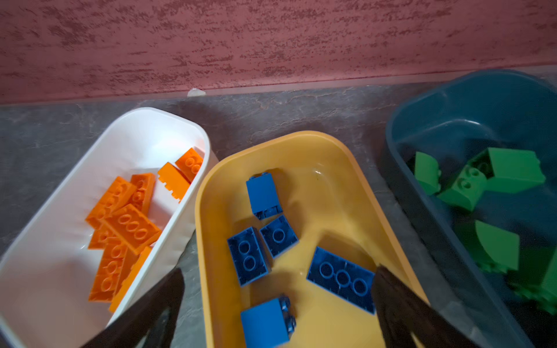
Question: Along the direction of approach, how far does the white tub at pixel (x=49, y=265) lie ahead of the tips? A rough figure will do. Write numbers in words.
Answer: One hundred four millimetres.

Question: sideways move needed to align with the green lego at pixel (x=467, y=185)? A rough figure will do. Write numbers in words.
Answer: One hundred ninety-three millimetres right.

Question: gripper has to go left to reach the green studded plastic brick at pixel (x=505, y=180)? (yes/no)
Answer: No.

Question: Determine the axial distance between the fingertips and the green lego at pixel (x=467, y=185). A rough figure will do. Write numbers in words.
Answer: One hundred three millimetres.

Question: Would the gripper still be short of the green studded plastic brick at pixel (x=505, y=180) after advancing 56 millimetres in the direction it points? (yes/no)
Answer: Yes.

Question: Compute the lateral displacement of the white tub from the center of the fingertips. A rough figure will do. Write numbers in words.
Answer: Two hundred seventy-two millimetres left.

